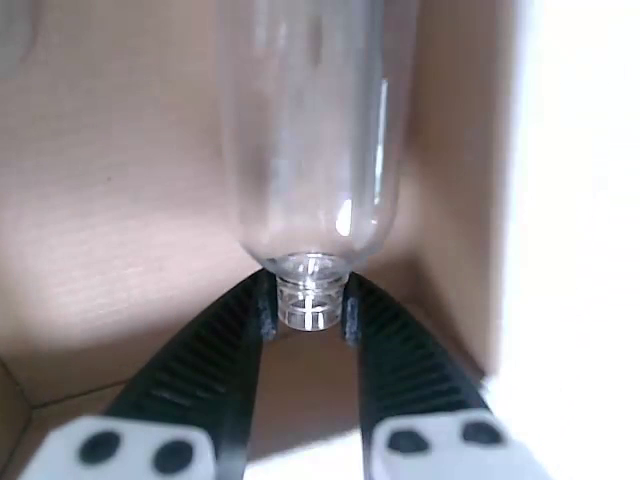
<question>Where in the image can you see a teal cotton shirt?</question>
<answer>no teal cotton shirt in view</answer>
<question>Give me the difference in range between the cardboard box at (111, 200) and point (203, 329), the first being farther.</question>
<answer>33 mm</answer>
<question>From this vantage point, how far off is point (600, 177)?</question>
<answer>176 mm</answer>
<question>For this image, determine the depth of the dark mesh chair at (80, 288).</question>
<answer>no dark mesh chair in view</answer>
